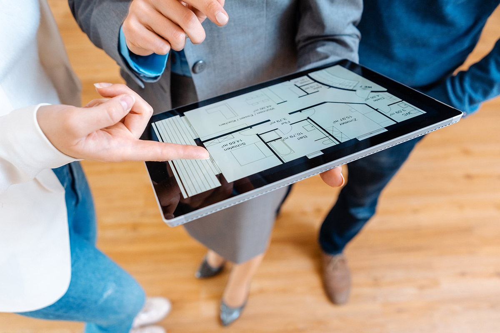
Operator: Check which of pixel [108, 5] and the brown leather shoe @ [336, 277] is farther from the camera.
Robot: the brown leather shoe @ [336, 277]
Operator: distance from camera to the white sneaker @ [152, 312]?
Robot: 113.8 cm
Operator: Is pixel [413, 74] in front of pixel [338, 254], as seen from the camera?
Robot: yep
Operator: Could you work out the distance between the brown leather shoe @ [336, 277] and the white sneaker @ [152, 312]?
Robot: 62.1 cm
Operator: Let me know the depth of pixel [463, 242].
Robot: 137.2 cm
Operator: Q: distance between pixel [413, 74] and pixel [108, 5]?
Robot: 70.0 cm
